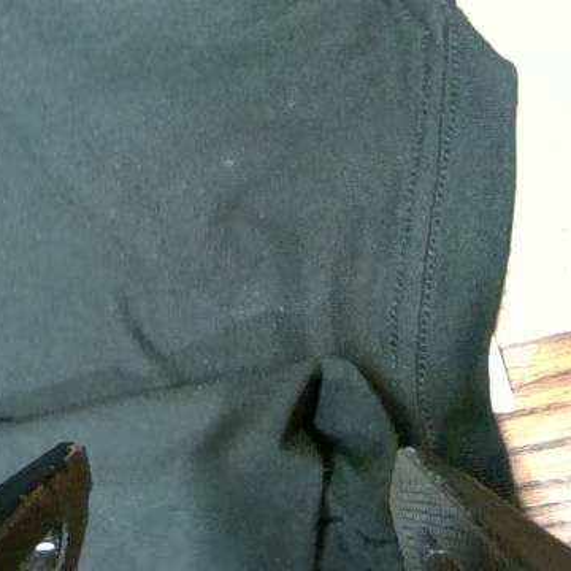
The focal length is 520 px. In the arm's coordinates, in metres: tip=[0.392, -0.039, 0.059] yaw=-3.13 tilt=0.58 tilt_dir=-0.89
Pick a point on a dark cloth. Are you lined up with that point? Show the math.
Dark cloth: at (126, 219)
Spot straight below the gripper: (328, 397)
Offset right in the image ≈ -0.076 m
Offset up in the image ≈ 0.060 m
Image right, in the arm's axes = (cos(yaw), sin(yaw)) = (cos(-3.13), sin(-3.13)) = (-1.000, -0.012)
Image up, in the arm's axes = (-sin(yaw), cos(yaw)) = (0.012, -1.000)
Move = offset right · image right + offset up · image up = -0.076 · (-1.000, -0.012) + 0.060 · (0.012, -1.000) = (0.077, -0.059) m
Target = tip + move = (0.392, -0.039) + (0.077, -0.059) = (0.469, -0.098) m
Length of the move = √(0.077² + (-0.059)²) = 0.097 m
Lined up (within 0.02 m)? 0.097 ≥ 0.02, so no
